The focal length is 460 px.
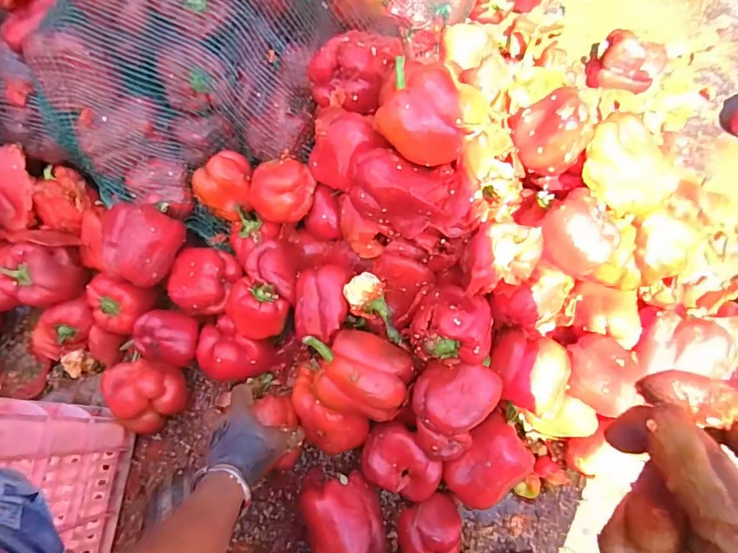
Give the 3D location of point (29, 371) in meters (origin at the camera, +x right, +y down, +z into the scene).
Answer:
(-0.508, 0.143, 0.690)

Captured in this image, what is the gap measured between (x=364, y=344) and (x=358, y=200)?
160mm

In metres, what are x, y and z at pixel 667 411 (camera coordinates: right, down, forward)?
(0.131, 0.059, 0.200)

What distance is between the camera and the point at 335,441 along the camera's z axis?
56.1 cm

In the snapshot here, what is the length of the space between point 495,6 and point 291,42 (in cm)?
45.4

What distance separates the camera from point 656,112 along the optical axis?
803 mm

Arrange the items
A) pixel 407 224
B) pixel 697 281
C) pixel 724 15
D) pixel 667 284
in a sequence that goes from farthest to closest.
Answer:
pixel 724 15
pixel 697 281
pixel 667 284
pixel 407 224

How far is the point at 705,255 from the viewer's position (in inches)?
25.99

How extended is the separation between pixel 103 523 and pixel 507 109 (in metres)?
0.746

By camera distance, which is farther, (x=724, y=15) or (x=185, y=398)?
(x=724, y=15)

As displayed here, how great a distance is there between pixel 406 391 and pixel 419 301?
10.4 cm

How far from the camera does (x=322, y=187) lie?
1.922 feet

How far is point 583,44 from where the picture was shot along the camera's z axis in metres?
0.870

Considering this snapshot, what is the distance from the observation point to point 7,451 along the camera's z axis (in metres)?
0.424

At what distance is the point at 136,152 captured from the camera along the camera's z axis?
0.613 meters

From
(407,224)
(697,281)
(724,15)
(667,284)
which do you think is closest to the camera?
(407,224)

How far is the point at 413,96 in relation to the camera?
0.460m

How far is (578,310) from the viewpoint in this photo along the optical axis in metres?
0.589

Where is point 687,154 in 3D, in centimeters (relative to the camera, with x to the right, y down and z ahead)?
(54.0, -20.6, 78.6)

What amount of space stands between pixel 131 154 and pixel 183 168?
0.064m

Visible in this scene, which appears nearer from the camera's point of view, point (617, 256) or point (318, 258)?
point (617, 256)

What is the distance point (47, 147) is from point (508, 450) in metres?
0.752

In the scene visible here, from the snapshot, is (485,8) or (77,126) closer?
(77,126)
